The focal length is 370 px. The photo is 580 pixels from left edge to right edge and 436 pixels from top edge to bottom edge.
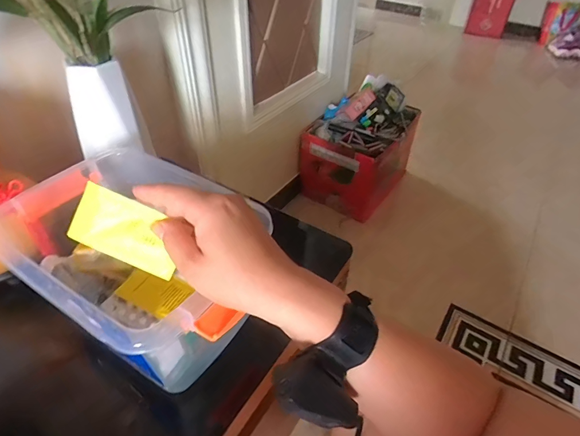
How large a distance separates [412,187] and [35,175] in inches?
39.14

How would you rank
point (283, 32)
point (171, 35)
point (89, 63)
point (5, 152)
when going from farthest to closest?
point (283, 32)
point (171, 35)
point (5, 152)
point (89, 63)

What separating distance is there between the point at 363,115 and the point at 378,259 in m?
0.53

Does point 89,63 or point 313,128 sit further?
point 313,128

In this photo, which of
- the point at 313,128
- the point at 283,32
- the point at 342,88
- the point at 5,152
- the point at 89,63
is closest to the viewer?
the point at 89,63

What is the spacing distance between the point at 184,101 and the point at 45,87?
262 millimetres

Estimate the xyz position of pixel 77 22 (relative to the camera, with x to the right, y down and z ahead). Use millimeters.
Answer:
(-261, -240, 453)

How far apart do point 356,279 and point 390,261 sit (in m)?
0.15

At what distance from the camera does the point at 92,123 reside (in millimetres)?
541

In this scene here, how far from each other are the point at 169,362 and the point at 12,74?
1.523ft

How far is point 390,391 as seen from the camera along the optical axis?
0.29 metres

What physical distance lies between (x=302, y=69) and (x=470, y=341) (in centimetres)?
92.2

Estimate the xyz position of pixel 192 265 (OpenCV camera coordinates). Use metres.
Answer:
(-0.068, 0.033, 0.258)

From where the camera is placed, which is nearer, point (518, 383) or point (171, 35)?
point (171, 35)

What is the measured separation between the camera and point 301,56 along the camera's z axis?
113.1 cm

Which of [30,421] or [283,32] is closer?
[30,421]

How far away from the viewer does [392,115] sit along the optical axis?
1261 mm

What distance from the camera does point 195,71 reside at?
29.11 inches

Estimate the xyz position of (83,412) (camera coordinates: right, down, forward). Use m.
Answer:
(-0.328, 0.309, 0.590)

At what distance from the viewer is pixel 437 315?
1309 millimetres

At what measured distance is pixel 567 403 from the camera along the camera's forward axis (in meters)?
0.86

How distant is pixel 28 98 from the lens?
545 mm

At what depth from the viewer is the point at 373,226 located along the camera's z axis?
1333mm
